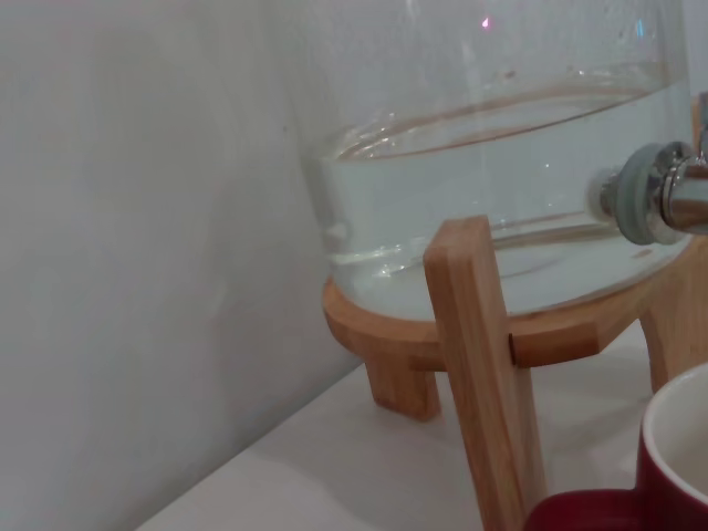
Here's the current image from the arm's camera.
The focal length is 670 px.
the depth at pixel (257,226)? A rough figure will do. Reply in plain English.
I'd estimate 0.40 m.
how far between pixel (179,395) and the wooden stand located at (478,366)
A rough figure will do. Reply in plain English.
About 0.22 m apart.
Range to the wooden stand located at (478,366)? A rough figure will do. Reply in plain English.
Around 0.19 m.
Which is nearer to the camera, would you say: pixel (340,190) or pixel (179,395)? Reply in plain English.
That would be pixel (340,190).
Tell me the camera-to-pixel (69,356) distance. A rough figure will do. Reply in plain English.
Looks like 0.32 m.
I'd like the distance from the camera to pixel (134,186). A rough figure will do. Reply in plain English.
Looks like 0.34 m.
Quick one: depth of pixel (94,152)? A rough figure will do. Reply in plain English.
It's 0.32 m away.
